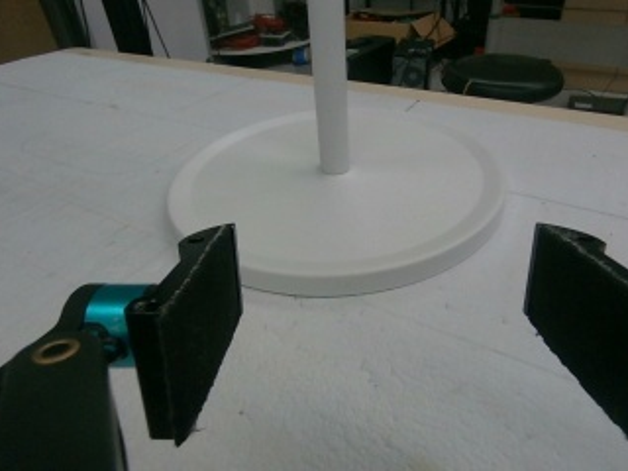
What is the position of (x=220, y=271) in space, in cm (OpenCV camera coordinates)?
(-2.0, 0.8, 9.2)

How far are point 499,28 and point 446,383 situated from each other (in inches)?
76.50

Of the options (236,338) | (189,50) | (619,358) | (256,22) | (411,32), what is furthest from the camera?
(256,22)

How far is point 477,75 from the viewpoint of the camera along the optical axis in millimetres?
1084

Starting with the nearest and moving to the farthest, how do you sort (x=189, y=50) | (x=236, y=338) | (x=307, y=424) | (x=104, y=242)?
(x=307, y=424), (x=236, y=338), (x=104, y=242), (x=189, y=50)

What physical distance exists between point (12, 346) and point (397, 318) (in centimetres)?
16.4

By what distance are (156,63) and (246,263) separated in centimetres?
47.9

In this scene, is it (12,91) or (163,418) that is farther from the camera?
(12,91)

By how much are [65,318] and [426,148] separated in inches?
9.90

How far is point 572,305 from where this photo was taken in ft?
0.269

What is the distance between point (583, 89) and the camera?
2133 millimetres

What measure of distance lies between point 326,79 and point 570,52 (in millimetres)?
1826

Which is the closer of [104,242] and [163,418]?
[163,418]

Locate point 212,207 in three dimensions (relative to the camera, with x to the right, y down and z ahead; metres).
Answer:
(-0.056, -0.016, 0.243)

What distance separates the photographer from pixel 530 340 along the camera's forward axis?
0.164 meters

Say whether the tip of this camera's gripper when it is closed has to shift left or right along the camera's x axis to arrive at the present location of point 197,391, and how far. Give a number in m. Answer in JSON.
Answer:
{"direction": "left", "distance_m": 0.037}

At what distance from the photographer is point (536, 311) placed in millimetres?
95

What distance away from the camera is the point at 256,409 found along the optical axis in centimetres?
15.2

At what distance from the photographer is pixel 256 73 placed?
50.1 cm

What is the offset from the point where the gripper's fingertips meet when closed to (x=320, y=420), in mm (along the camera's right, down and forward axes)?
(-13, 57, 35)

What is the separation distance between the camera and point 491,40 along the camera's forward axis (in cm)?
175.4

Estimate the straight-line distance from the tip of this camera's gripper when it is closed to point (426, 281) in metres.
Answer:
0.093

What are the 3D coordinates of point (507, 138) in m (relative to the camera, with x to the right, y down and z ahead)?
(0.144, -0.073, 0.310)

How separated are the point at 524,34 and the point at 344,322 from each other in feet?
6.283

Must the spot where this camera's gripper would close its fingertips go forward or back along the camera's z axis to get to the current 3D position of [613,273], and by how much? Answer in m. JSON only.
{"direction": "back", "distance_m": 0.041}

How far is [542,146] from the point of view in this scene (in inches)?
11.65
